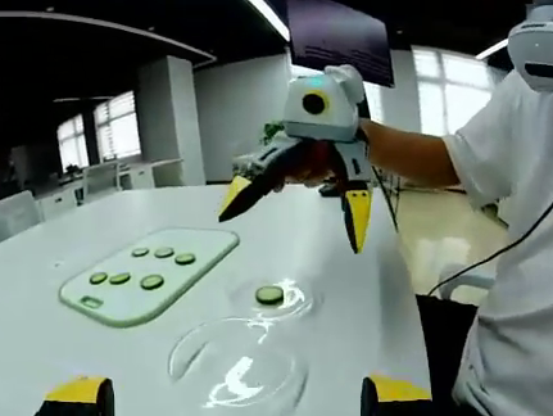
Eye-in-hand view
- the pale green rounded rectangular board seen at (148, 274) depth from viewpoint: 0.34 m
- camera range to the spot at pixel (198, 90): 4.99 m
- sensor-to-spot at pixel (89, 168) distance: 2.09 m
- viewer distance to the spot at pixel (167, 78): 3.87 m
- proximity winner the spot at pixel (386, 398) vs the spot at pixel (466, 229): the spot at pixel (386, 398)
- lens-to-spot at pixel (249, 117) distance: 4.87 m
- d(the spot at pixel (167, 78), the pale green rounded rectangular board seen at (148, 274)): 4.47 m
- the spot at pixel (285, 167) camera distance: 0.28 m
